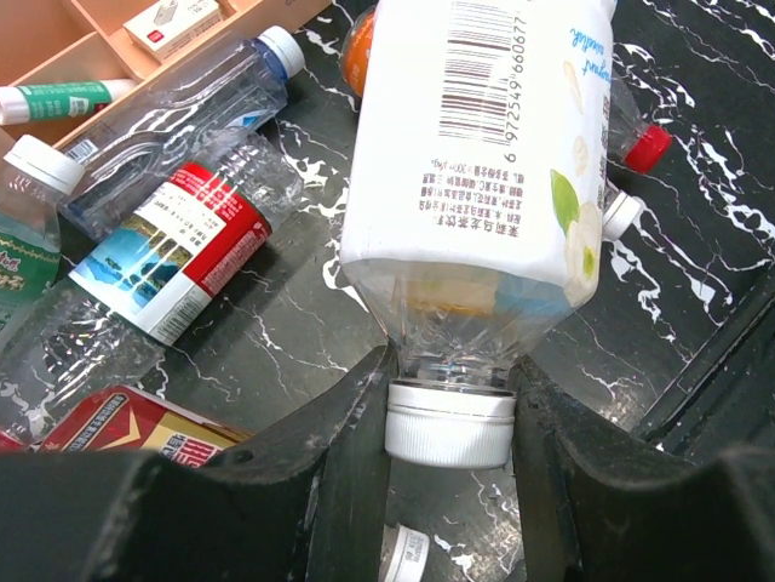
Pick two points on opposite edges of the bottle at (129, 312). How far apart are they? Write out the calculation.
Real span: about 5.9 cm
Endpoints: (80, 263), (164, 347)
Span in pixels = sqrt((164 - 80)^2 + (347 - 263)^2) = 119 px
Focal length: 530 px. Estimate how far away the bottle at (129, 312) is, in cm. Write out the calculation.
Distance from the camera = focal length * real span / span in pixels = 530 * 5.9 / 119 = 26.3 cm
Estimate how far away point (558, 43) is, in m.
0.099
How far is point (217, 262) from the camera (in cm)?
29.0
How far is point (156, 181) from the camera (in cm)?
31.1
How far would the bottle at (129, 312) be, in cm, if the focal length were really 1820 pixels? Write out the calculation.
Distance from the camera = focal length * real span / span in pixels = 1820 * 5.9 / 119 = 90.2 cm
